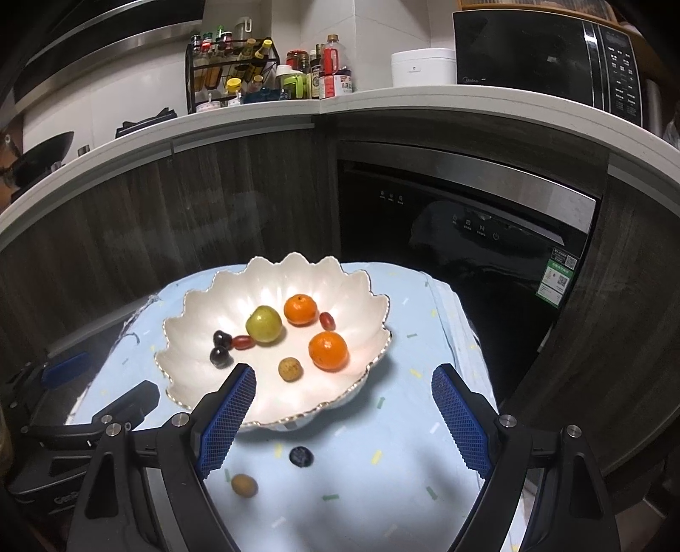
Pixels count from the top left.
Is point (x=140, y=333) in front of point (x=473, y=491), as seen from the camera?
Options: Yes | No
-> No
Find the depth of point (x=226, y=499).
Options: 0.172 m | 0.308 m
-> 0.172 m
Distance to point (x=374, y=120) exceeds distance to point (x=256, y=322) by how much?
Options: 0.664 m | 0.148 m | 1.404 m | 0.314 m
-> 0.148 m
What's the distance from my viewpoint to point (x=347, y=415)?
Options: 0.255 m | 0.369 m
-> 0.255 m
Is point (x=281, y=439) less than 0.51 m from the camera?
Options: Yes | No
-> Yes
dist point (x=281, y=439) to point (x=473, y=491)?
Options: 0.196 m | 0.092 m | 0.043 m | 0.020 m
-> 0.196 m
